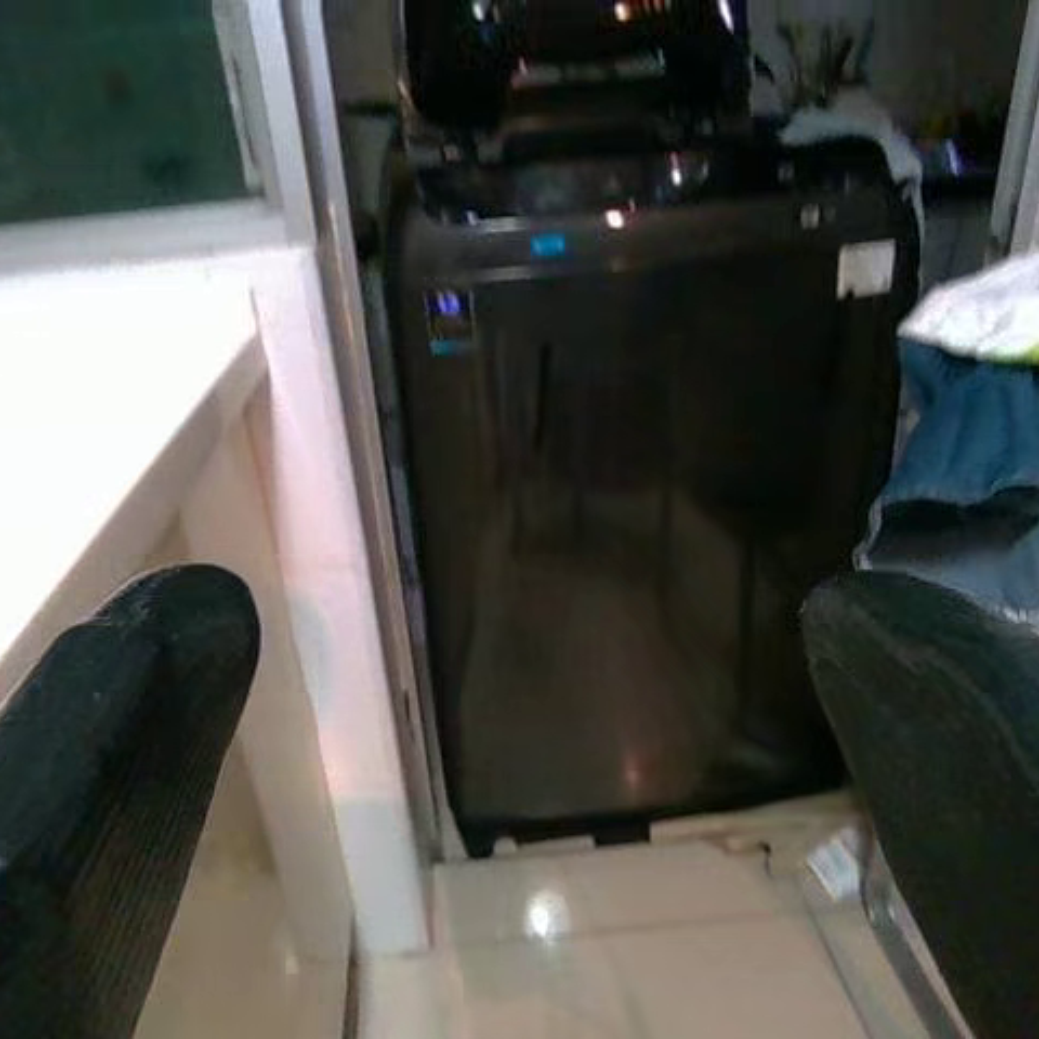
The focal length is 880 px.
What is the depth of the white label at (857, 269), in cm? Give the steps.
Real size ≈ 5.2 cm
Edge pixels: (838, 269), (892, 269)
Apparent size = 892 - 838 = 54 px
Depth = focal length · real size / apparent size = 880 · 5.2 / 54 = 84.7 cm
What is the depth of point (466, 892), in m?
1.014
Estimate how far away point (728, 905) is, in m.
0.963
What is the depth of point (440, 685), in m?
1.015
